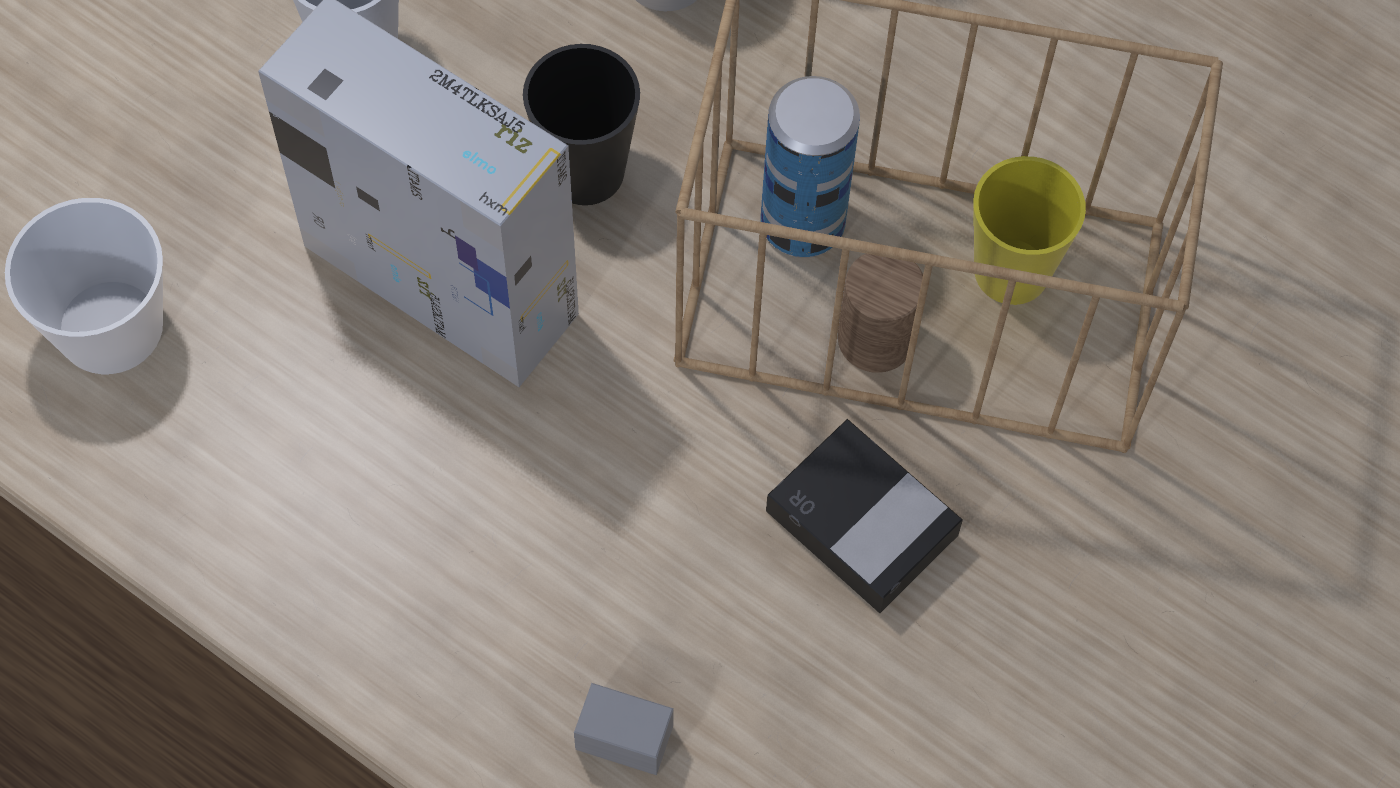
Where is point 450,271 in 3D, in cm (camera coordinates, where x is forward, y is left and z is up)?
(147.2, 14.2, 7.0)

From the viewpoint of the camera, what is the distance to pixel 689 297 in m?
1.578

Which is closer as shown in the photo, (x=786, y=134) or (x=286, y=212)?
(x=786, y=134)

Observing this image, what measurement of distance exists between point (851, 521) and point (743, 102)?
1.002ft

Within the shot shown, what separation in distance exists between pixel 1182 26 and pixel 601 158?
1.328ft

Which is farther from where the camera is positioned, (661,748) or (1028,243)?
(1028,243)

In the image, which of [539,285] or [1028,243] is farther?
[1028,243]

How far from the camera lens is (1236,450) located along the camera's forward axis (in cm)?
154.7

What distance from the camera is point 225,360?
1.562m

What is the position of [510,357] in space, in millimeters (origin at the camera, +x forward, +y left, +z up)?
(1524, 112, 22)

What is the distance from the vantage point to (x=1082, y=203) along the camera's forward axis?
152.0 centimetres

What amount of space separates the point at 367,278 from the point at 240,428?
11.9 centimetres

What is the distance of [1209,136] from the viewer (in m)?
1.414

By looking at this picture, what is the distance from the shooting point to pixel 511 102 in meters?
1.641

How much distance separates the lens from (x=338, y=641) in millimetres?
1488

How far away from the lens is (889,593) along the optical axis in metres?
1.480

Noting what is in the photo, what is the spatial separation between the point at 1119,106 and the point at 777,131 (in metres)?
0.199
